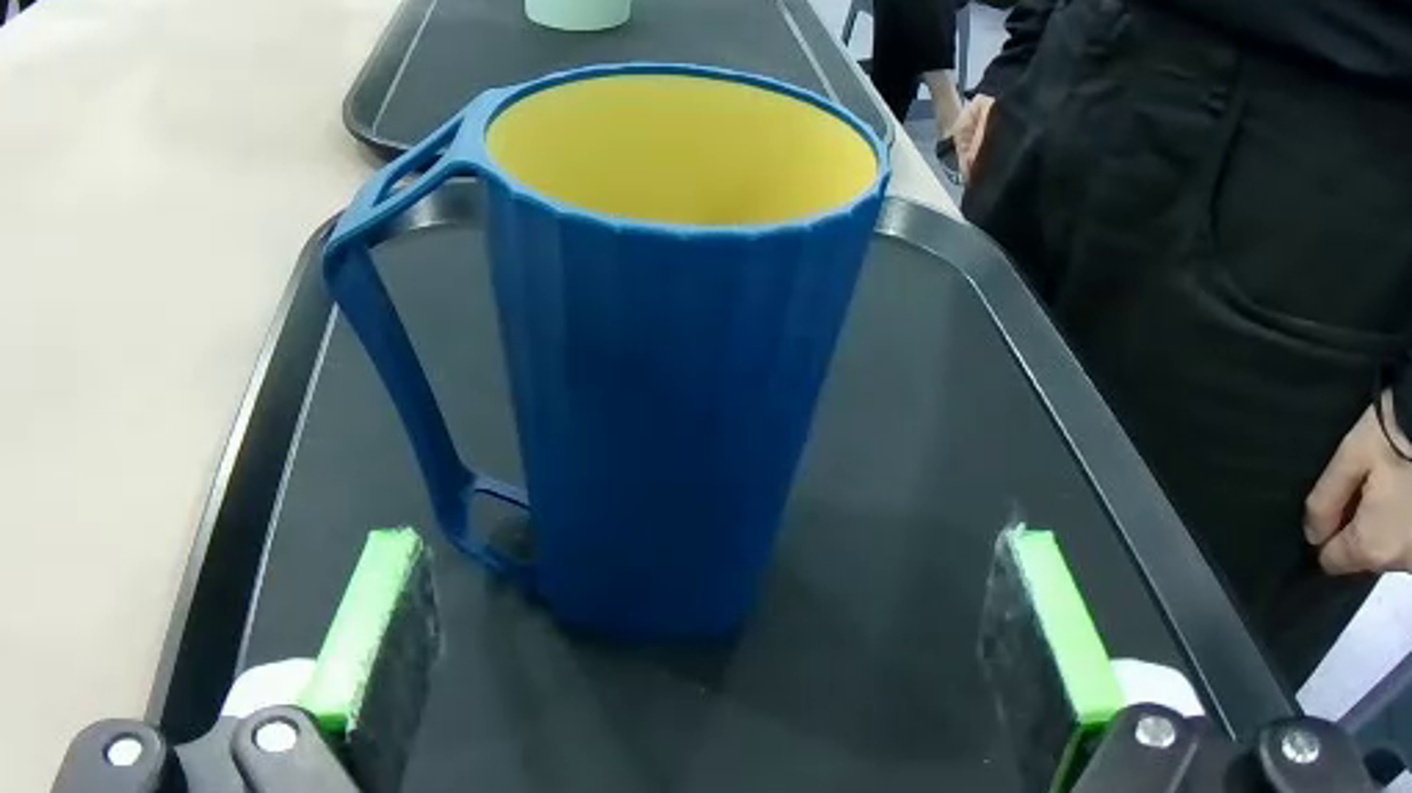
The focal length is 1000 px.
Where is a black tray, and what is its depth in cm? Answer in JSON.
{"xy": [460, 37], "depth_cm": 57.6}
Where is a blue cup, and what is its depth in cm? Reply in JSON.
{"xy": [717, 291], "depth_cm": 16.3}
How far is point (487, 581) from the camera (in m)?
0.240
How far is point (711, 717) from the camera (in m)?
0.212
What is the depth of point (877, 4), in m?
2.217
